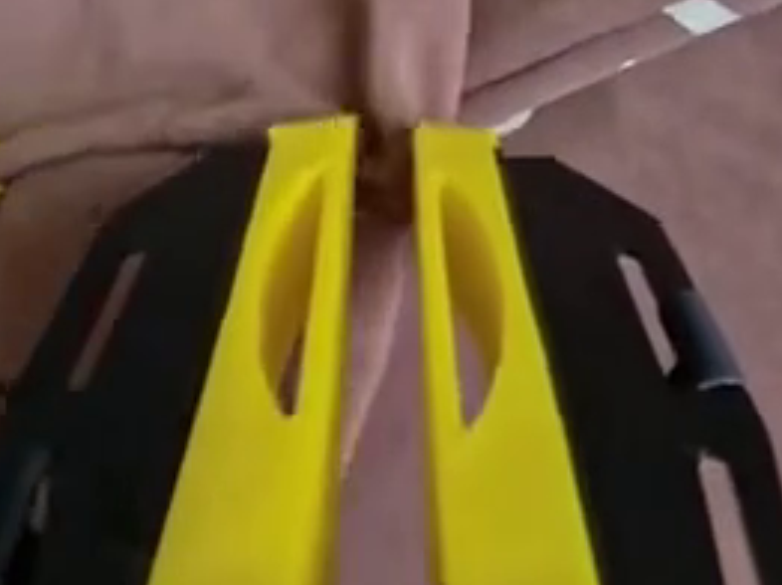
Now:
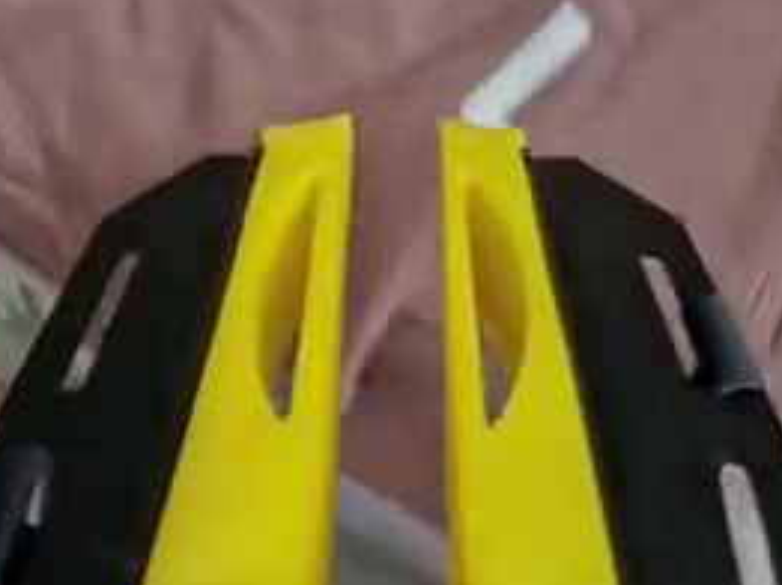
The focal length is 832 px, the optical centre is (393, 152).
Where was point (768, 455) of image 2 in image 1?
on the gripper
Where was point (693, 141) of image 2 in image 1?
out of view
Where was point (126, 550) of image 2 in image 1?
on the gripper
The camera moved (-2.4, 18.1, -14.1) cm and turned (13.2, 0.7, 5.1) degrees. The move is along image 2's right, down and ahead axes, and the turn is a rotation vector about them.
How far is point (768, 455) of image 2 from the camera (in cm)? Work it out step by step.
Same point in image 1: it moves with the camera, so can't triangulate
Depth ~ 7.2 cm
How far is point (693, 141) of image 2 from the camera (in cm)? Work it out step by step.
Same point in image 1: out of view, so can't triangulate
Depth ~ 24.2 cm
